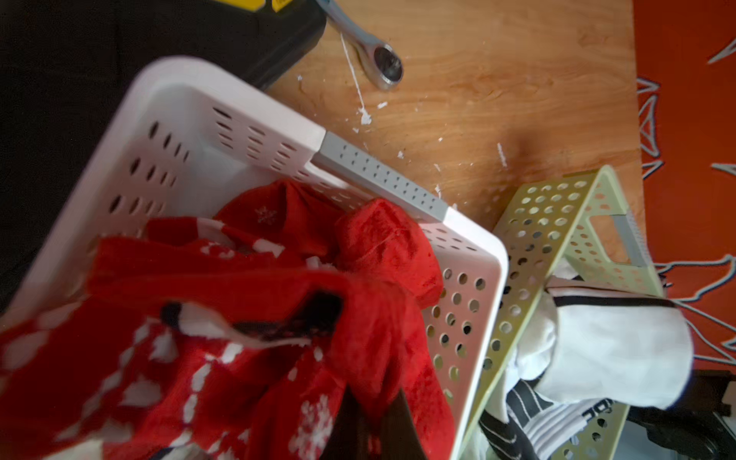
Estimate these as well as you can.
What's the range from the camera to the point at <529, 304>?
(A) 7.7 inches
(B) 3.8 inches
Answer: A
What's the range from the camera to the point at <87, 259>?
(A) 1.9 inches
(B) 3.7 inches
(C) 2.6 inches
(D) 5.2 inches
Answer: B
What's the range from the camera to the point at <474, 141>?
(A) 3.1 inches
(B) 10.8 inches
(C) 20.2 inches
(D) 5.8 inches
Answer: B
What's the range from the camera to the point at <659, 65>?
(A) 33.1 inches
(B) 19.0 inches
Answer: B
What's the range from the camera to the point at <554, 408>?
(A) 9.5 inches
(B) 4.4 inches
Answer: A
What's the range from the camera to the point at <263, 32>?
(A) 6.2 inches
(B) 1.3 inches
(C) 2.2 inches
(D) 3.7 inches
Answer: A
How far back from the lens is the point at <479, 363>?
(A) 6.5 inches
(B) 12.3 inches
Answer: A
